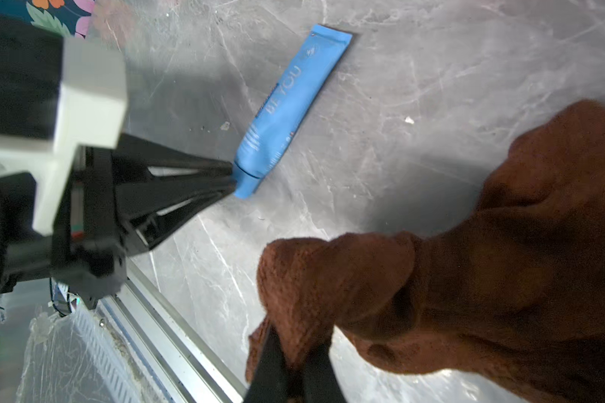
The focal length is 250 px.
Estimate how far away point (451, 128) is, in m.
0.16
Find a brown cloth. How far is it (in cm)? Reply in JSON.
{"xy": [508, 299], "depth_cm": 11.7}
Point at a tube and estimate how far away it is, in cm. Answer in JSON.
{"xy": [274, 126], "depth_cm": 20.7}
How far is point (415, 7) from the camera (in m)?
0.18
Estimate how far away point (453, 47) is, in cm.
16.2
